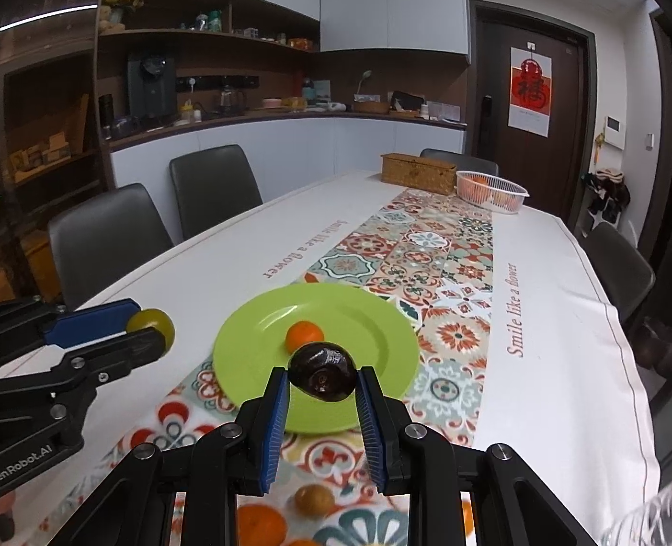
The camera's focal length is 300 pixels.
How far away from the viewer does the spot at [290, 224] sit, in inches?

~25.5 inches

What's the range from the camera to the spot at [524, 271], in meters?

~0.503 meters

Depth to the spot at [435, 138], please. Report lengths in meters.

~1.700 meters

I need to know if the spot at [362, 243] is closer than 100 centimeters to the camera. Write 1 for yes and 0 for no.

1

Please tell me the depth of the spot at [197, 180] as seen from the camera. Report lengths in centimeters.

~99.6 centimeters

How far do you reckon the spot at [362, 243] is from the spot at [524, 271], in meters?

~0.332 meters

